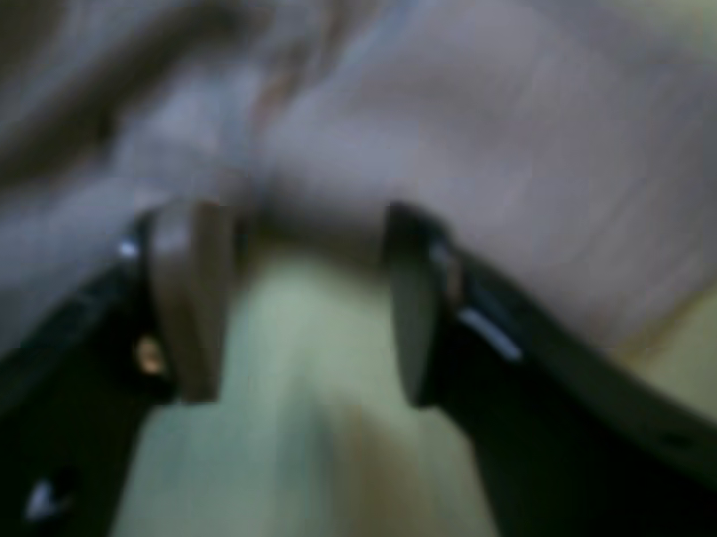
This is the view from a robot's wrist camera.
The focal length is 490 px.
Query: How far from the camera would you say point [590, 91] is?
Result: 18.3 centimeters
Query: Between point [608, 223] and point [283, 297], what's the distance?
Result: 11.4 centimeters
Query: How far back from the lens is point [590, 215]?
Result: 17.4 centimeters
